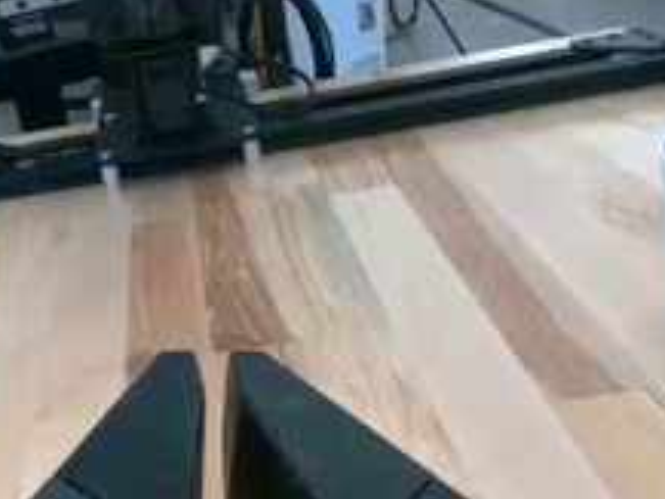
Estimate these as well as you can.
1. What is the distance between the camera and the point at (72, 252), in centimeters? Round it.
63 centimeters.
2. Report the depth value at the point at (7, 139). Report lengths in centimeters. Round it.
83 centimeters.
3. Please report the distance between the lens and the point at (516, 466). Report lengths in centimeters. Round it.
40 centimeters.
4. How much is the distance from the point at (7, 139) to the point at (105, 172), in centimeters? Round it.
15 centimeters.
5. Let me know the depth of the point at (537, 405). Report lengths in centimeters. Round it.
43 centimeters.
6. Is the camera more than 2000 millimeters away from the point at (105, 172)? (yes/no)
No.
